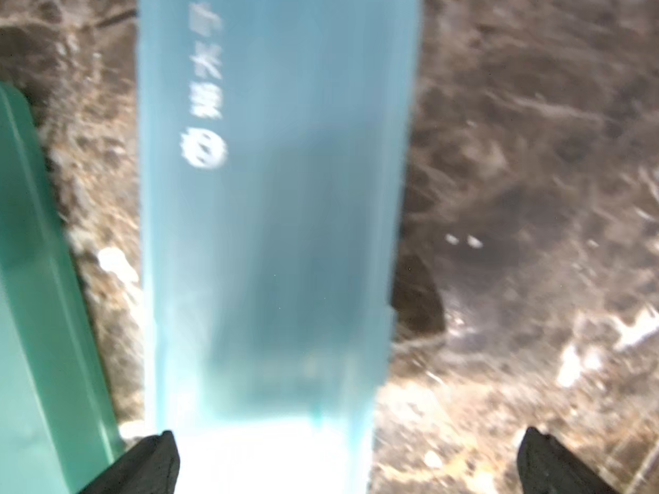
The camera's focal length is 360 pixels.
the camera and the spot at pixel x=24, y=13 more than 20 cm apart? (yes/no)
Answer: no
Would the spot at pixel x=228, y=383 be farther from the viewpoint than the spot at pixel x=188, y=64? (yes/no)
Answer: yes
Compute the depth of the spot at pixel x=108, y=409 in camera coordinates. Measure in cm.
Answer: 13.7 cm
